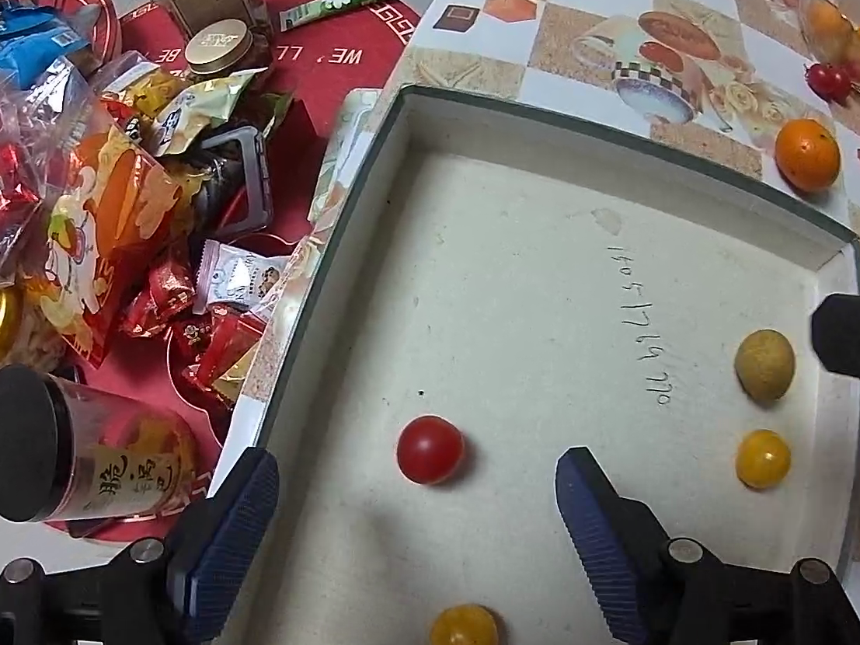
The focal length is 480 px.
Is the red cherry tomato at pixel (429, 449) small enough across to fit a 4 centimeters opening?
yes
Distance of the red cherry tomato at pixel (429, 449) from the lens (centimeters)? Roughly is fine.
I'd estimate 14 centimeters.
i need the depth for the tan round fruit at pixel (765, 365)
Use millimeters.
Roughly 140 millimeters.
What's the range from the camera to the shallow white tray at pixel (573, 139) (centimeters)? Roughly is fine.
It's about 17 centimeters away.
